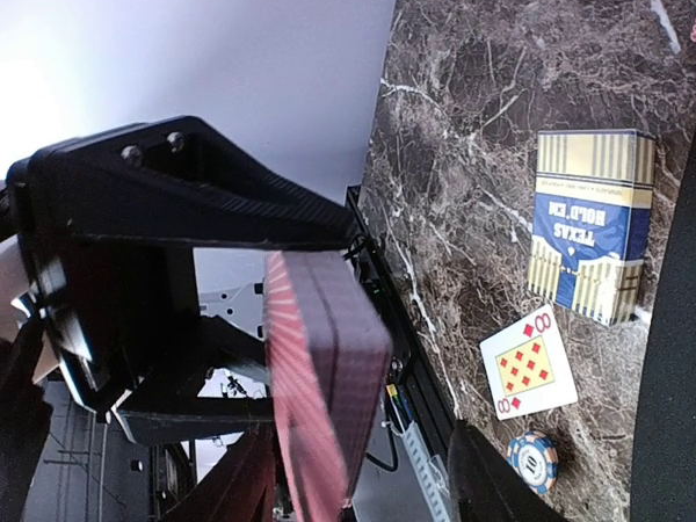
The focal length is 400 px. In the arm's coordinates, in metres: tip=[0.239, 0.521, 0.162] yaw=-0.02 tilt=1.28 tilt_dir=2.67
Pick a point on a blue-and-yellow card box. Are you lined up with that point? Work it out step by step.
Blue-and-yellow card box: at (594, 174)
Going straight down, the gripper lands at: (666, 355)
Gap right in the picture ≈ -0.033 m
Gap up in the picture ≈ 0.083 m
Picture right, in the arm's axes = (cos(yaw), sin(yaw)) = (cos(-0.02), sin(-0.02)) = (1.000, -0.020)
Picture up, in the arm's axes = (-sin(yaw), cos(yaw)) = (0.020, 1.000)
Move = gap right * picture right + gap up * picture up = -0.033 * (1.000, -0.020) + 0.083 * (0.020, 1.000) = (-0.031, 0.084) m
Target = tip + move = (0.239, 0.521) + (-0.031, 0.084) = (0.208, 0.605) m
Distance to move = sqrt((-0.031)^2 + 0.084^2) = 0.090 m
Lined up (within 0.02 m)? 0.090 >= 0.02, so no
